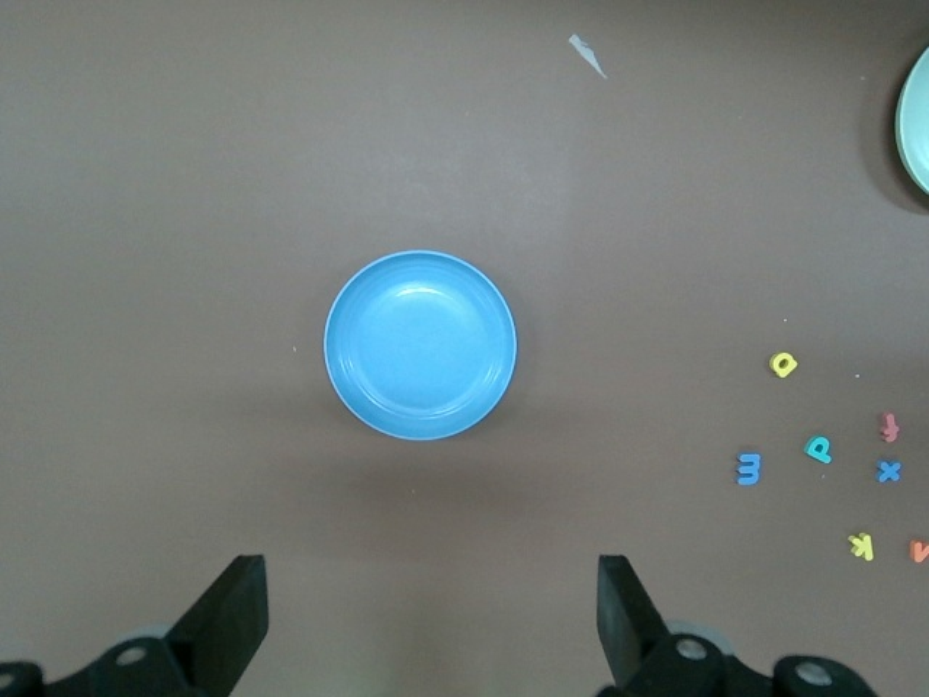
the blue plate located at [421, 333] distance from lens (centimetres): 59.6
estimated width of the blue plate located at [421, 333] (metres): 0.197
